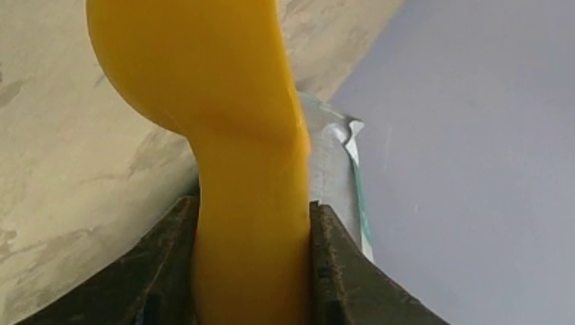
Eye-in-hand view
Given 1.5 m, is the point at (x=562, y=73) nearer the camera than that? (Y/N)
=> Y.
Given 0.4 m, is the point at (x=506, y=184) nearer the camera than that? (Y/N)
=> N.
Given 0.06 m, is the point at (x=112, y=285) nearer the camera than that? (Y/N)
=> N.
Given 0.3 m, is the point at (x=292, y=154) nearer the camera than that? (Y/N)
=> Y.
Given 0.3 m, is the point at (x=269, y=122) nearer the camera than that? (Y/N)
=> Y.
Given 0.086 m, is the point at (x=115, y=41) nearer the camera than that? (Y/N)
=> N.
